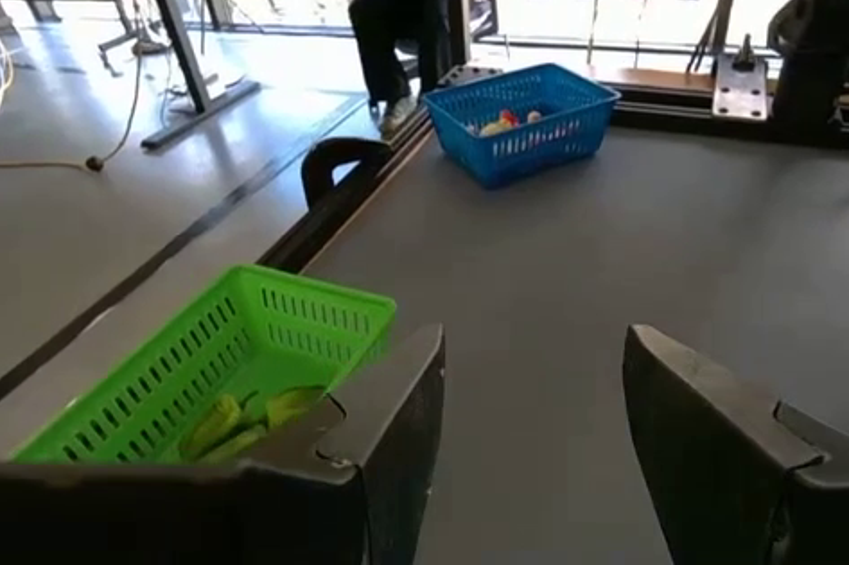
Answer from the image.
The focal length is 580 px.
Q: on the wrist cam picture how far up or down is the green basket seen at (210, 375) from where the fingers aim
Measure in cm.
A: down by 12.7
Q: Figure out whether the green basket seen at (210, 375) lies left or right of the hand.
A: left
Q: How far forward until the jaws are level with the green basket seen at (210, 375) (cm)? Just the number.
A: 19.1
